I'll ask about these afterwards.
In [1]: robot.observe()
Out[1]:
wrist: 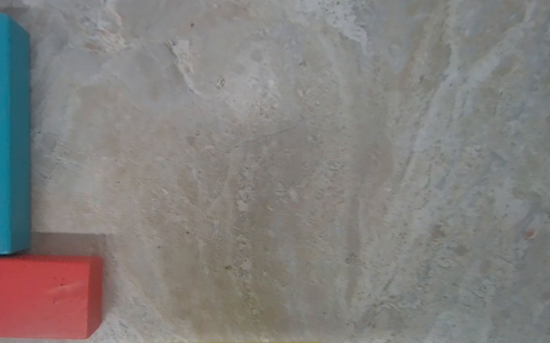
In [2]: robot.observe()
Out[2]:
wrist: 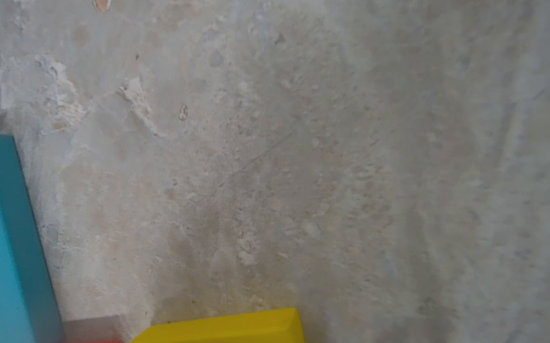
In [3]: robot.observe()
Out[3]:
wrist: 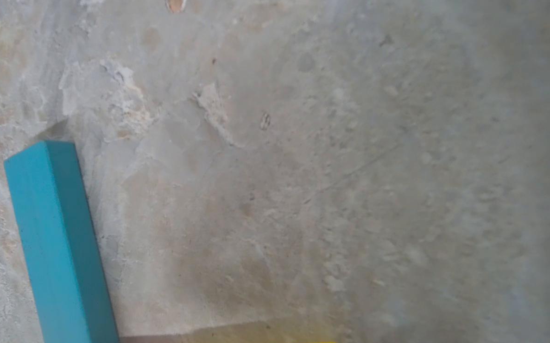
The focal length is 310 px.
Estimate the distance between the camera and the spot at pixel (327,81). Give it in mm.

99

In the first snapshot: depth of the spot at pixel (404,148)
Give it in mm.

159

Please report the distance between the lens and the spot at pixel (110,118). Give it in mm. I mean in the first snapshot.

134

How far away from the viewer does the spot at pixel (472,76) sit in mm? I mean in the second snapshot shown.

93

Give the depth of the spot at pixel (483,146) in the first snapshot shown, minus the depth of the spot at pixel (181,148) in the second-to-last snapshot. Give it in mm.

56

